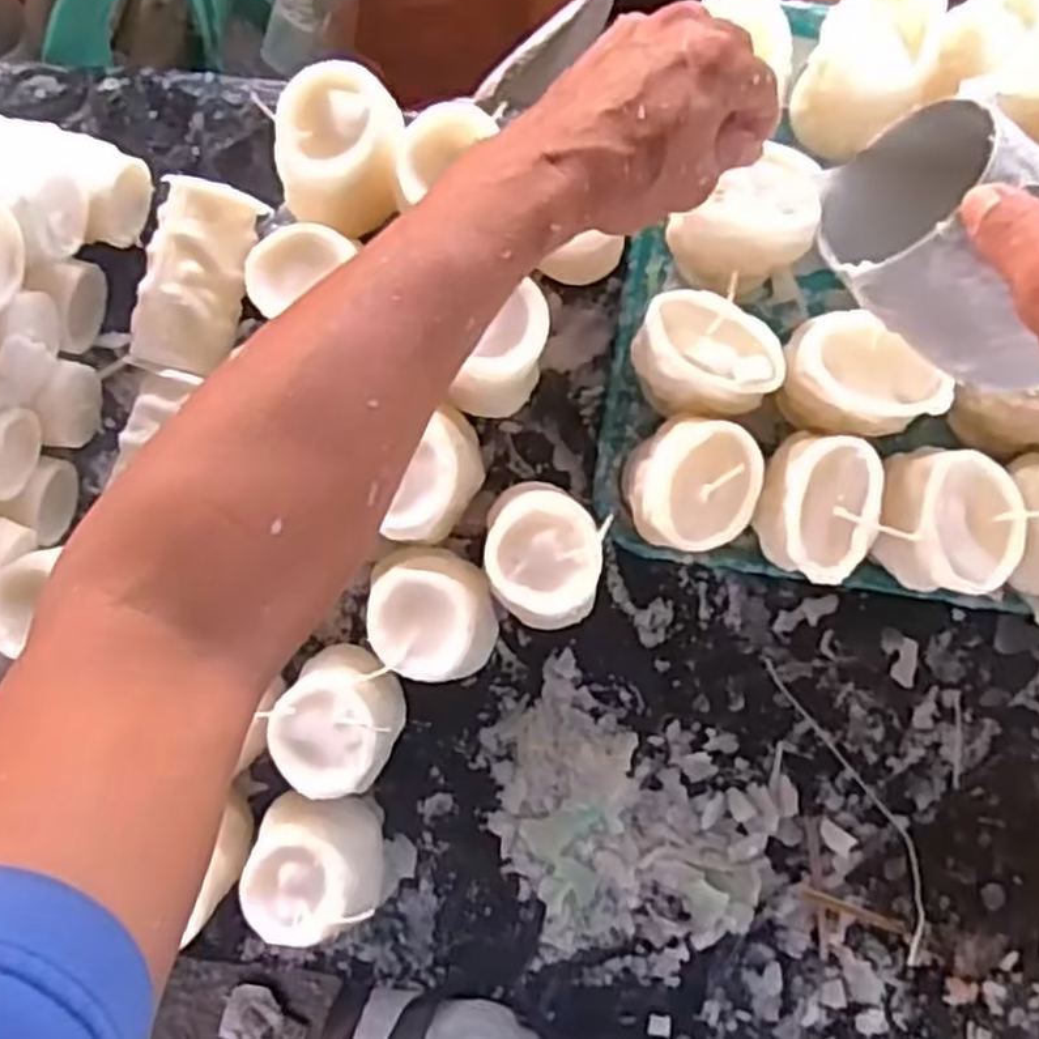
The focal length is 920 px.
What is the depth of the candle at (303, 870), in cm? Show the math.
Opposite edges: (293, 792), (293, 947)
Actual size ~ 9.4 cm
Size in the image = 947 - 792 = 155 px
Depth = focal length * actual size / size in the image = 920 * 9.4 / 155 = 55.8 cm
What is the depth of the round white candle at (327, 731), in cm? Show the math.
Opposite edges: (382, 666), (290, 786)
Actual size ~ 9.3 cm
Size in the image = sqrt((382 - 290)**2 + (786 - 666)**2) = 151 px
Depth = focal length * actual size / size in the image = 920 * 9.3 / 151 = 56.7 cm
